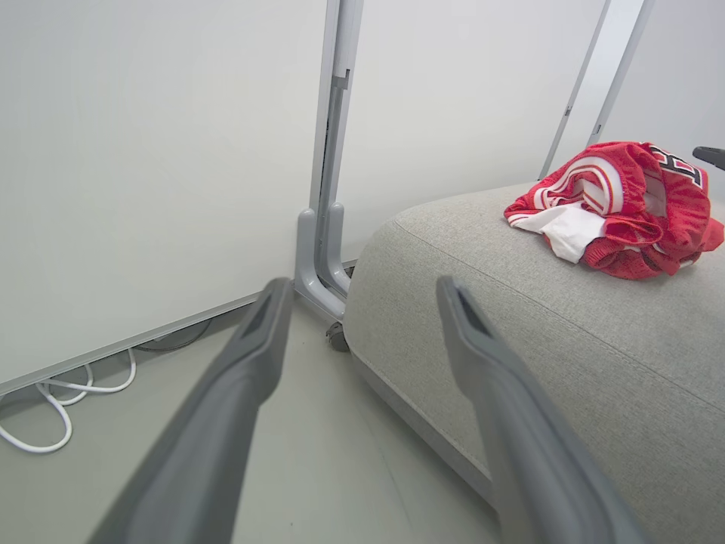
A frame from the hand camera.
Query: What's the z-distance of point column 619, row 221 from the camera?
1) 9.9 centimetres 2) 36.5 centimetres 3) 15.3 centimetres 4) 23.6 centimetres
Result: 2
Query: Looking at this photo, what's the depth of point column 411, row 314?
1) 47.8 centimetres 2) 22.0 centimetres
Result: 1
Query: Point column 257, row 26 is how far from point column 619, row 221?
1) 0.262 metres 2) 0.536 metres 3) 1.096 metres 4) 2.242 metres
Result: 2
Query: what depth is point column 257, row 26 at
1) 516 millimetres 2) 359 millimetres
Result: 1
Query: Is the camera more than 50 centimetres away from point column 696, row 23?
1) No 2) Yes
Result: 2
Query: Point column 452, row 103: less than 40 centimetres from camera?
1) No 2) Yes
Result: 1
